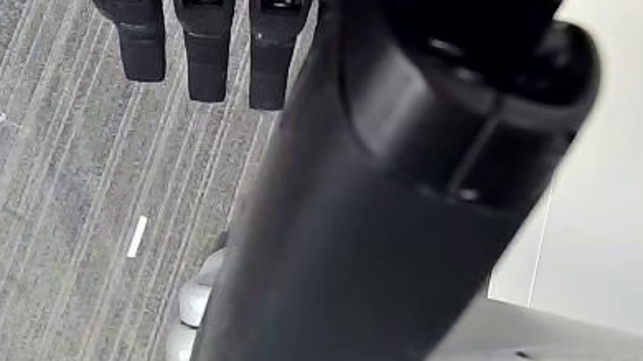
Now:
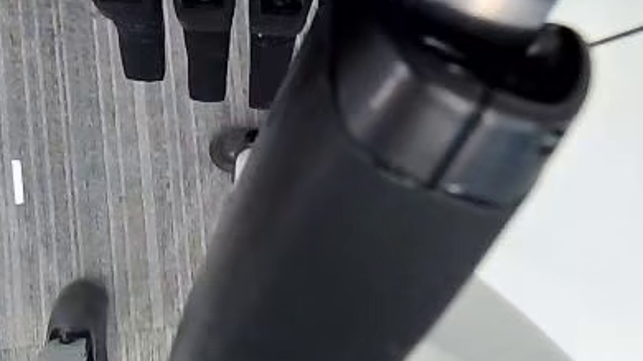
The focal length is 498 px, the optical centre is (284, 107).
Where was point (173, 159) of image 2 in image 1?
hidden
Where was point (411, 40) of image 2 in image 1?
on the gripper
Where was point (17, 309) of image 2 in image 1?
[85, 358]
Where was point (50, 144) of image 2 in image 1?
[176, 214]
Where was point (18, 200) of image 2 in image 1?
[129, 255]
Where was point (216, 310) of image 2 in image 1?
on the gripper
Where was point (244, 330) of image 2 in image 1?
on the gripper
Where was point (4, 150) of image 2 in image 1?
[136, 204]
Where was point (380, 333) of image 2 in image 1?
on the gripper
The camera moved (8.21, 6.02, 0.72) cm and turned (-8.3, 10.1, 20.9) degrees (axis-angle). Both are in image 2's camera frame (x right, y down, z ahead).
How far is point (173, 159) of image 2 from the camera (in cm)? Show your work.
Same point in image 1: hidden, so can't triangulate
Estimated depth ≈ 62.6 cm
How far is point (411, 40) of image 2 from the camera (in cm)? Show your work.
Same point in image 1: it moves with the camera, so can't triangulate
Estimated depth ≈ 5.3 cm
